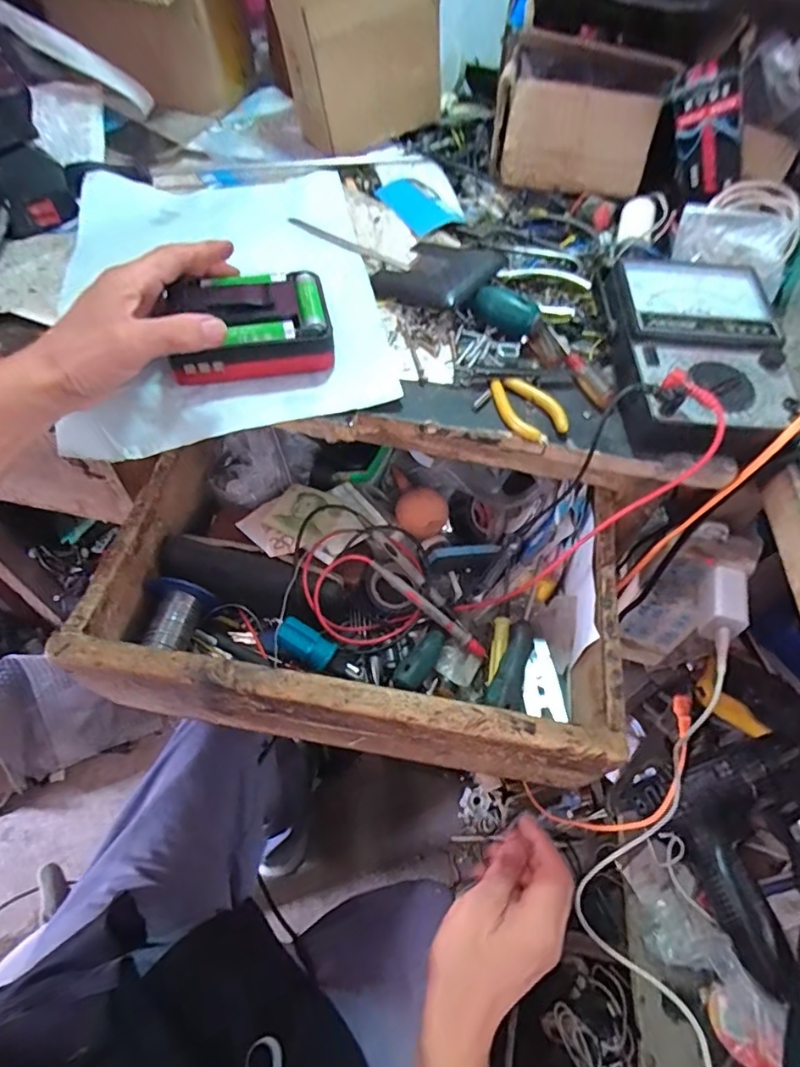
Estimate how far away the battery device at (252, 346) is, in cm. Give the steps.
Endpoints: (152, 314), (325, 299)
Physical size ≈ 12.9 cm
Size in pixels = √((325 - 152)² + (314 - 299)²) = 174 px
Focal length ≈ 530 px
Depth = focal length × physical size / size in pixels = 530 × 12.9 / 174 = 39.3 cm
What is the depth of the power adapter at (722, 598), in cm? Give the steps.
Endpoints: (714, 565), (714, 640)
Physical size ≈ 6.5 cm
Size in pixels = 640 - 565 = 75 px
Depth = focal length × physical size / size in pixels = 530 × 6.5 / 75 = 45.9 cm
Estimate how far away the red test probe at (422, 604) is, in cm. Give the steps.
Endpoints: (372, 562), (485, 657)
Physical size ≈ 12.9 cm
Size in pixels = √((485 - 372)² + (657 - 562)²) = 148 px
Depth = focal length × physical size / size in pixels = 530 × 12.9 / 148 = 46.2 cm
